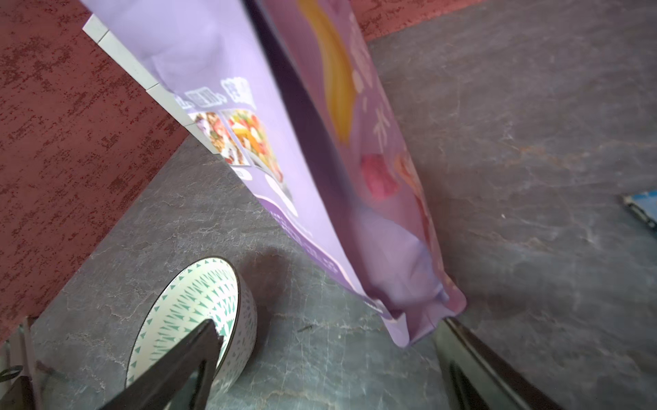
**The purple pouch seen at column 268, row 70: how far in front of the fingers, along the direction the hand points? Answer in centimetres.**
0.7 centimetres

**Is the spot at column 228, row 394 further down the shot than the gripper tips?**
yes

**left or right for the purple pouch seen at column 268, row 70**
left

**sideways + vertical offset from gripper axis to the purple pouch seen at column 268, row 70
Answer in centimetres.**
1.6 centimetres to the left, 8.9 centimetres up

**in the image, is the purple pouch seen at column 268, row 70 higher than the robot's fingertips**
yes

